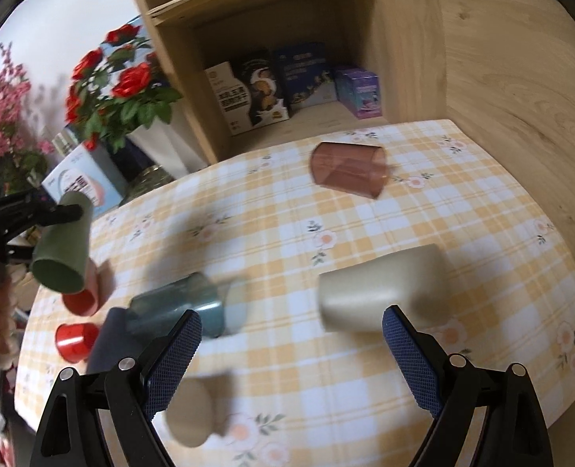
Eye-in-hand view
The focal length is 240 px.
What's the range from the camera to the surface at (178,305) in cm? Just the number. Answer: 19.9
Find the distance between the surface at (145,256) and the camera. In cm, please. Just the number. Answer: 36.2
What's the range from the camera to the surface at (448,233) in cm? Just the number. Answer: 25.0
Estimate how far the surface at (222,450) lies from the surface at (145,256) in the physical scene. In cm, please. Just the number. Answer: 31.9
